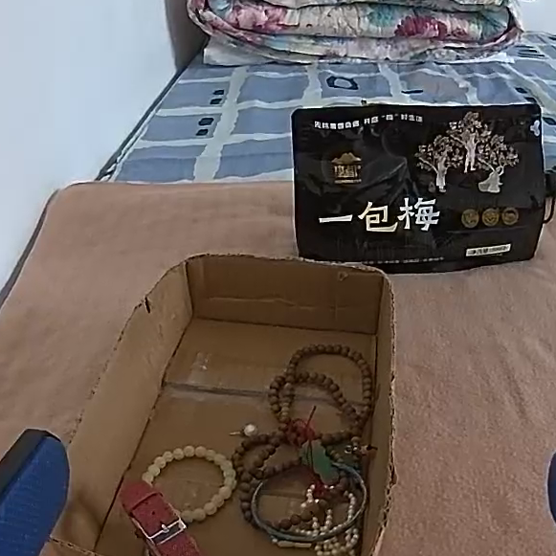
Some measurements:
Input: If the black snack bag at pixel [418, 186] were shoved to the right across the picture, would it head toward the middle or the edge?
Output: the edge
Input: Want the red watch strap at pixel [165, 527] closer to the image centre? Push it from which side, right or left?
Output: left
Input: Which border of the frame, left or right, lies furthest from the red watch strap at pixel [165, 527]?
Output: right
